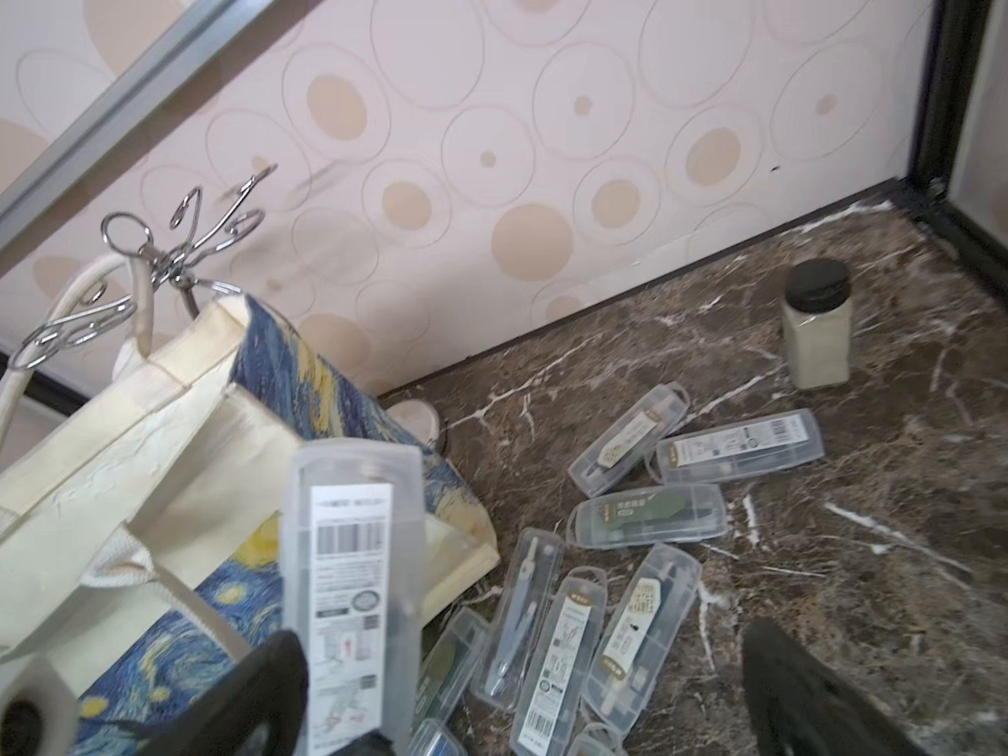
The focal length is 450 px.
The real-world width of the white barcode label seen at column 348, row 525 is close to 2.5 centimeters.
